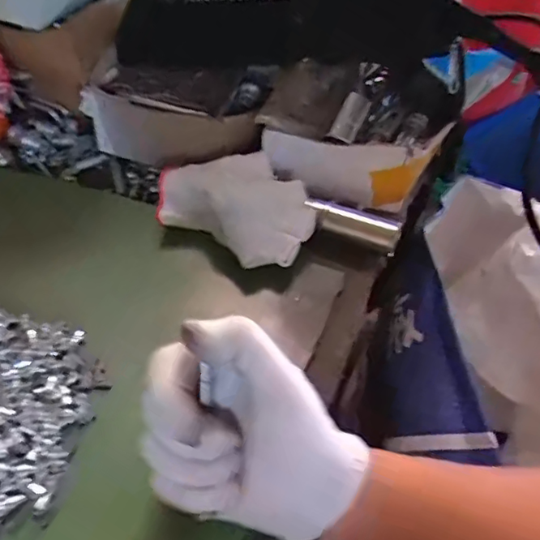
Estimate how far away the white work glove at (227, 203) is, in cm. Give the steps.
Edges: (156, 214), (316, 215)
Actual size ~ 12.6 cm
Size in pixels = sqrt((316 - 156)**2 + (215 - 214)**2) = 160 px
Focal length ~ 540 px
Depth = focal length * actual size / size in pixels = 540 * 12.6 / 160 = 42.5 cm
